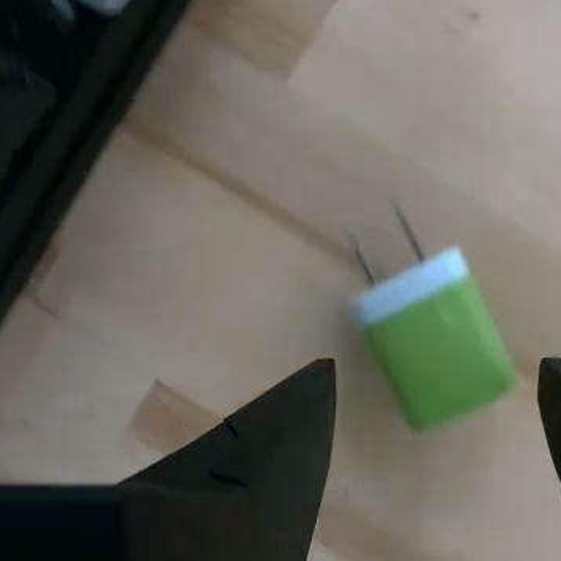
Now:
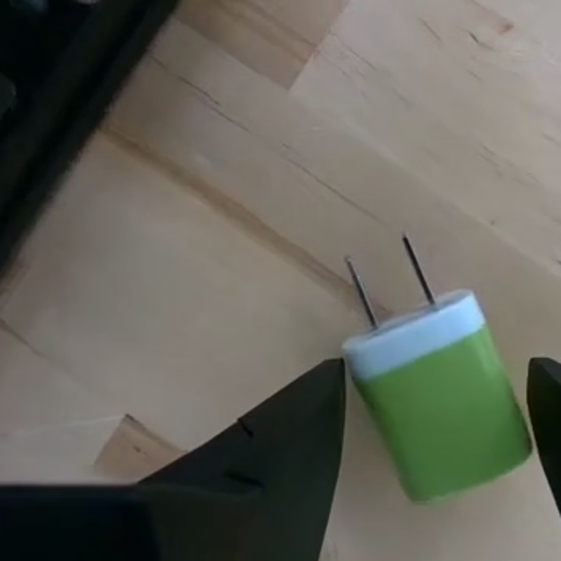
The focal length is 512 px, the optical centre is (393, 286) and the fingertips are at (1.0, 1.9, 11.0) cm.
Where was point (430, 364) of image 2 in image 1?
[422, 309]
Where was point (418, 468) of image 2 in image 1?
[416, 399]
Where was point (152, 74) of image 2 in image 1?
[165, 74]
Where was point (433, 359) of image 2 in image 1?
[424, 305]
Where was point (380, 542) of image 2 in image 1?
[386, 479]
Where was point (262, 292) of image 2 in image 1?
[271, 261]
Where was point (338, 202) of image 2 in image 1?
[335, 178]
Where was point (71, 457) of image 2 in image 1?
[105, 422]
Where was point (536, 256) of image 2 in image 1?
[516, 219]
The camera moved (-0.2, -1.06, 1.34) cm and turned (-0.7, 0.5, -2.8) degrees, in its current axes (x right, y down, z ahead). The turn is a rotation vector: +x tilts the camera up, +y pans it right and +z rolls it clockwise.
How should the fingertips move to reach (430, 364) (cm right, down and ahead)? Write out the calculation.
Same point in image 1: (422, 309)
Lens distortion: small
Without the rotation = (422, 309) rotated by (0.7, -0.5, 2.8) degrees = (417, 304)
Disparity in y = 304 - 364 = -60 px
Pixels from centre = 304 - 286 = 18 px
Depth = (focal length · move down - pixels from centre · move ahead) / disparity = (512 · (-1.06) - 18 · 1.34) / (-60) = (-542.72 - 24.12) / (-60) = -566.84 / (-60) = 9.4 cm
Right of the camera = (x - centre x) · depth / focal length = (430 - 393) · 9.4 / 512 = 0.7 cm
Down from the camera = (y - centre y) · depth / focal length = (364 - 286) · 9.4 / 512 = 1.4 cm
From the fingertips = (right, down, depth) - fingertips = (0.7, 1.4, 9.4) - (1.0, 1.9, 11.0) = (-0.3, -0.5, -1.6) cm
Between the fingers? yes
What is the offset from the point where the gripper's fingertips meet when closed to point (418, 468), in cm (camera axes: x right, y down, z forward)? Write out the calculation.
Same point in image 1: (416, 399)
Lens distortion: small
Without the rotation = (416, 399) rotated by (0.7, -0.5, 2.8) degrees = (406, 393)
Disparity in y = 393 - 468 = -75 px
Pixels from centre = 393 - 286 = 107 px
Depth = (focal length · move down - pixels from centre · move ahead) / disparity = (512 · (-1.06) - 107 · 1.34) / (-75) = (-542.72 - 143.38) / (-75) = -686.1 / (-75) = 9.1 cm
Right of the camera = (x - centre x) · depth / focal length = (418 - 393) · 9.1 / 512 = 0.4 cm
Down from the camera = (y - centre y) · depth / focal length = (468 - 286) · 9.1 / 512 = 3.2 cm
From the fingertips = (right, down, depth) - fingertips = (0.4, 3.2, 9.1) - (1.0, 1.9, 11.0) = (-0.6, 1.3, -1.9) cm
Between the fingers? yes
